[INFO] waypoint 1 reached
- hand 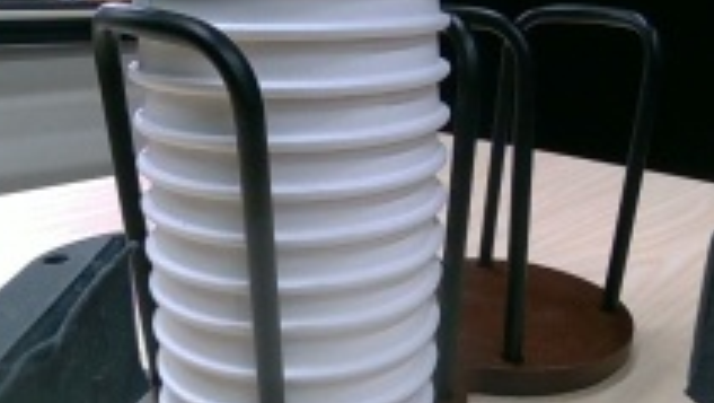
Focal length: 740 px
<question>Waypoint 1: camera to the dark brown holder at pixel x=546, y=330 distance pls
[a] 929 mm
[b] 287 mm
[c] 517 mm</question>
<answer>b</answer>
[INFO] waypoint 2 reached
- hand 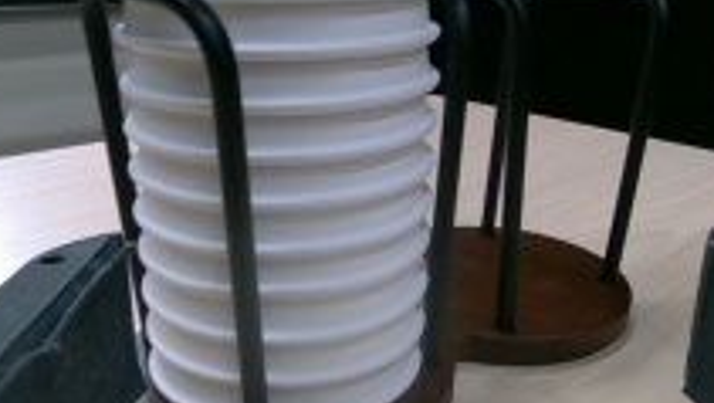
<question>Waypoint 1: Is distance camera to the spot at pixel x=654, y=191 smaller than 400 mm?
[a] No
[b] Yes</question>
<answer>a</answer>
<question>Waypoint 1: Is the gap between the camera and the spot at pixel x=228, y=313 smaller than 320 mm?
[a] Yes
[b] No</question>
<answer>a</answer>
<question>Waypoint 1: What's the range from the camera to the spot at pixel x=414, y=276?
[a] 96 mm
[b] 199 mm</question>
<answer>b</answer>
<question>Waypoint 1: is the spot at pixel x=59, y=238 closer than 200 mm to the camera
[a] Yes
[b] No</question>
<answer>b</answer>
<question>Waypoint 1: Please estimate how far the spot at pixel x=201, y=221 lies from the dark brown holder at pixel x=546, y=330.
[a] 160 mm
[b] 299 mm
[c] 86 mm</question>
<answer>a</answer>
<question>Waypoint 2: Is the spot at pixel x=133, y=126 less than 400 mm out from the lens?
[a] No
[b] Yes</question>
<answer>b</answer>
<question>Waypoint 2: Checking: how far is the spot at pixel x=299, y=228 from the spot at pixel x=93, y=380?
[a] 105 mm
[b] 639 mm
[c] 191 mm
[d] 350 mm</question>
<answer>a</answer>
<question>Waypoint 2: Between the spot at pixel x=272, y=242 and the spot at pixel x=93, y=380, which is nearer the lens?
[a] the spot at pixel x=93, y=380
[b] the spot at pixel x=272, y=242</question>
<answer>a</answer>
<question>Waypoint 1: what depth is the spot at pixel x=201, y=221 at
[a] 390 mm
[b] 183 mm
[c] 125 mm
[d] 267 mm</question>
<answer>b</answer>
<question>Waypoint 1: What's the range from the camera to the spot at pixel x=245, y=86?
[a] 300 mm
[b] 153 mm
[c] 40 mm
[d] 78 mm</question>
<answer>b</answer>
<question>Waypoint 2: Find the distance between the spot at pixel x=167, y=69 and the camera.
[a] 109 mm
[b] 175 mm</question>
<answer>b</answer>
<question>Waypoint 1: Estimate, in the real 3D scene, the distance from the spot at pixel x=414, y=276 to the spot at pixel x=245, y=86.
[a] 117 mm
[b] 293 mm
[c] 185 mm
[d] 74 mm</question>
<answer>d</answer>
